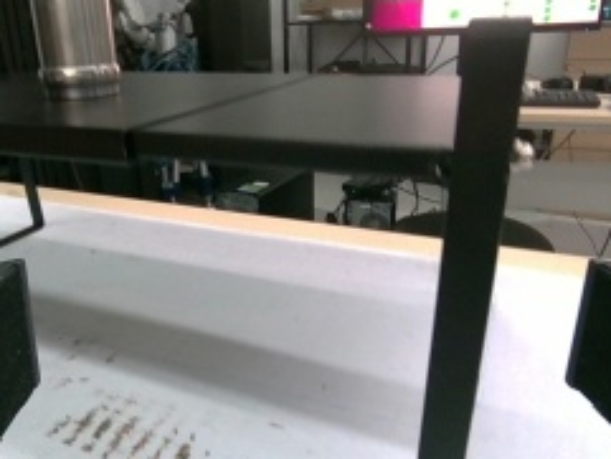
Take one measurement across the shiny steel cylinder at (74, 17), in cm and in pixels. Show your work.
Actual size ≈ 3.7 cm
Endpoints: (34, 22), (109, 13)
Size in pixels = √((109 - 34)² + (22 - 13)²) = 76 px
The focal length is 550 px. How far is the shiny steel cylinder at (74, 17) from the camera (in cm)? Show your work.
Distance from the camera = focal length · actual size / size in pixels = 550 · 3.7 / 76 = 26.8 cm
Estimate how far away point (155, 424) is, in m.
0.270
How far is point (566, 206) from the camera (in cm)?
160.3
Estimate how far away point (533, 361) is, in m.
0.306
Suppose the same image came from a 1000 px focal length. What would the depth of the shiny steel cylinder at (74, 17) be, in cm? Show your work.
Distance from the camera = focal length · actual size / size in pixels = 1000 · 3.7 / 76 = 48.7 cm
